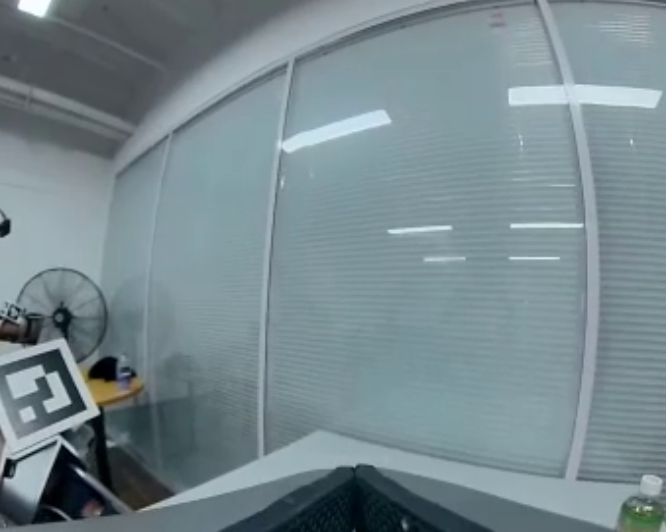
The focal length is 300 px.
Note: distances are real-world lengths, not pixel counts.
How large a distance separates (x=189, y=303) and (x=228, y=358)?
0.415m

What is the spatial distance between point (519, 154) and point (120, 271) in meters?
2.526

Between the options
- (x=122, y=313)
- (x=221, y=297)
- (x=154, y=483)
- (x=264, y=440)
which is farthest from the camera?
(x=122, y=313)

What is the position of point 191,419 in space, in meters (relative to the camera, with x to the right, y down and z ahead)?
(-0.751, 0.769, 1.329)

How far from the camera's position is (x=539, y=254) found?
705 mm

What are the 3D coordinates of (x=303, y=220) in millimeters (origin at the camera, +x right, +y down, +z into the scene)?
(-111, -172, 1136)

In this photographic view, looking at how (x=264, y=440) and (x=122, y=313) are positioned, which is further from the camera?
(x=122, y=313)

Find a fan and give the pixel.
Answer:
(67,295)

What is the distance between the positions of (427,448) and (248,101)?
69.02 inches

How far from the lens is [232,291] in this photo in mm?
1276

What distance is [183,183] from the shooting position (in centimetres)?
168.3

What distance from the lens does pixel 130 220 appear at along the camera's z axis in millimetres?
2064

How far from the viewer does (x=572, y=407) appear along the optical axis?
57.2 centimetres

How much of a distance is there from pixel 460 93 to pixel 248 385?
1.347 m

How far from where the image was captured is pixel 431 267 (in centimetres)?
85.6

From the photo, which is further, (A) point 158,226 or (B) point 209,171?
(A) point 158,226

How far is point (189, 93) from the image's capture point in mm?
1913

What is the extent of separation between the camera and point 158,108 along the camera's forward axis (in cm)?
219.5
